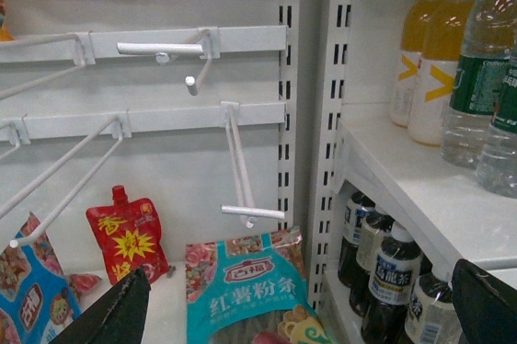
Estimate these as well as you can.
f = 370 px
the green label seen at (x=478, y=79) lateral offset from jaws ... Right: 20cm.
